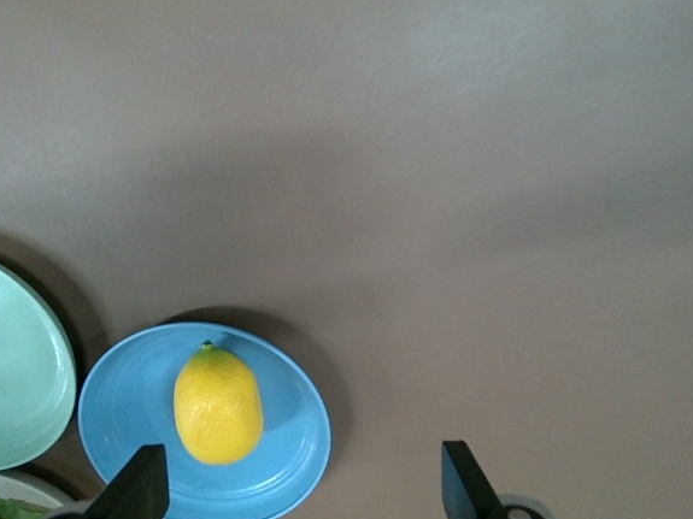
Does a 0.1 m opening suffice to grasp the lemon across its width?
Yes

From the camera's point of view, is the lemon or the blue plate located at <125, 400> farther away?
The more distant is the blue plate.

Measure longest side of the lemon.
0.087 m end to end.

